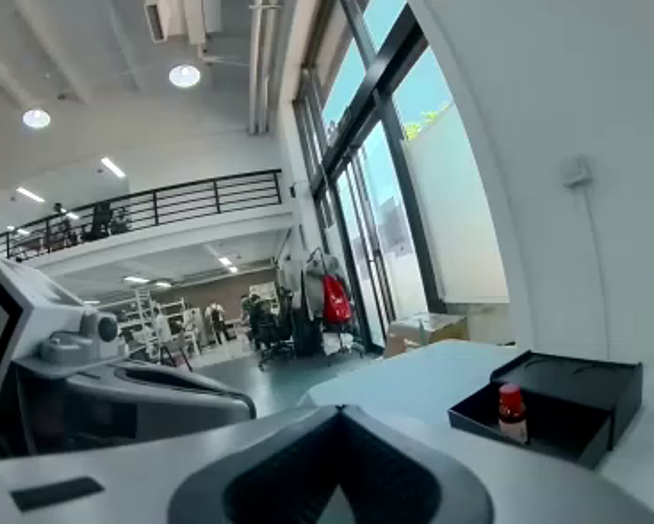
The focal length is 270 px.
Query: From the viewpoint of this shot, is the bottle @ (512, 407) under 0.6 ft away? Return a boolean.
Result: False
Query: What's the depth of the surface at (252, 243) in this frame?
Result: About 19.4 ft.
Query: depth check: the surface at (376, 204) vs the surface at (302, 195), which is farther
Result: The surface at (302, 195) is deeper.
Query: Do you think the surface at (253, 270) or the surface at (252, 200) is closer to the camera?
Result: The closer one is the surface at (252, 200).
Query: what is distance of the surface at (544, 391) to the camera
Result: Estimated at 1.1 ft.
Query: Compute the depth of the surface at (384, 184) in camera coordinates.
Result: The depth is 7.9 ft.
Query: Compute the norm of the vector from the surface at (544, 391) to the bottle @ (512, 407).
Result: Around 0.3 ft, point to point.
